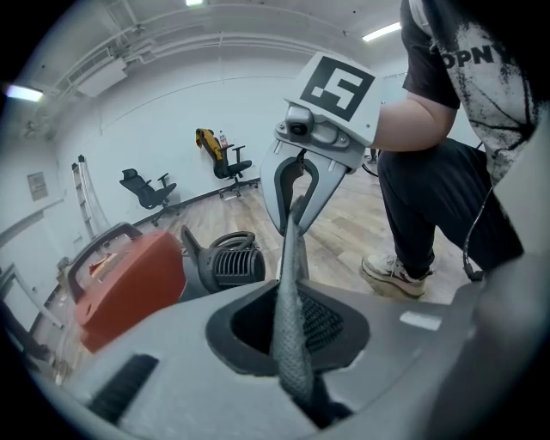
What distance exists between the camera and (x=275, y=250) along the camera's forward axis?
2.457ft

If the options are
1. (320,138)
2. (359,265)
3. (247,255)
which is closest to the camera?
(320,138)

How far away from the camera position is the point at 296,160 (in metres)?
0.143

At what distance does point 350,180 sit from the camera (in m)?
1.604

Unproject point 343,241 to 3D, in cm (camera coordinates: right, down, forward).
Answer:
(37.8, 14.2, 69.9)

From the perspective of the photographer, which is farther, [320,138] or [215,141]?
[215,141]

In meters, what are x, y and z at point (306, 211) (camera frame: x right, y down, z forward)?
(0.033, -0.007, 0.147)

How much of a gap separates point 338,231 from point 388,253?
1.060 ft

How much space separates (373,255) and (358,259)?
8.4 centimetres

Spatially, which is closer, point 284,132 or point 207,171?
point 284,132

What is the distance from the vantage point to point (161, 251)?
120mm

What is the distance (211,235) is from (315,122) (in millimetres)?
1148

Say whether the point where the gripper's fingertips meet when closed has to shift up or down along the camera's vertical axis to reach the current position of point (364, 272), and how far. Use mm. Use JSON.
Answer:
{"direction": "down", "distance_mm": 196}

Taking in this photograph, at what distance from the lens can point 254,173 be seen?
8.521 ft

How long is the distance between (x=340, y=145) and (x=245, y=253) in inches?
6.34

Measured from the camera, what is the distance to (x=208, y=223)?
1279 mm

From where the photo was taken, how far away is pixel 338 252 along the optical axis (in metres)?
0.644

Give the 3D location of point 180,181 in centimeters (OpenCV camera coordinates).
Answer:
(-188.3, -68.9, 209.3)

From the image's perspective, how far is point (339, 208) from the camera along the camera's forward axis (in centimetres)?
103.4

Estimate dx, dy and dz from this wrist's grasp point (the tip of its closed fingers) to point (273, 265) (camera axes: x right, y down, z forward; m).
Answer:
(-0.031, 0.199, 0.538)

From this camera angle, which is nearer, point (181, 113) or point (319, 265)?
point (319, 265)

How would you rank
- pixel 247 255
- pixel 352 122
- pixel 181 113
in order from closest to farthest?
pixel 352 122 < pixel 247 255 < pixel 181 113

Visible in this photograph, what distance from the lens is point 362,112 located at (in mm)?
82

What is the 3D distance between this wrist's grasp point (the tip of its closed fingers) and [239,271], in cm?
6.1

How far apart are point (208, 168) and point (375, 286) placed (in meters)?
2.795

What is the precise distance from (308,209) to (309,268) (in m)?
0.536

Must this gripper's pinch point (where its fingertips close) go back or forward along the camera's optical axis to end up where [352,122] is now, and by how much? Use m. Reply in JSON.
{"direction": "back", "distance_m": 0.021}
